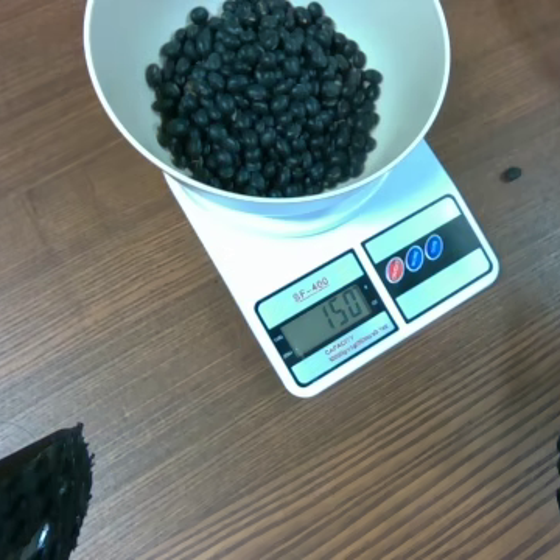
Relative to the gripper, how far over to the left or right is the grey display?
right 4 mm
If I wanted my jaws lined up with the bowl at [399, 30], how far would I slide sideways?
right 35 mm
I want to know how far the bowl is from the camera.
~275 mm
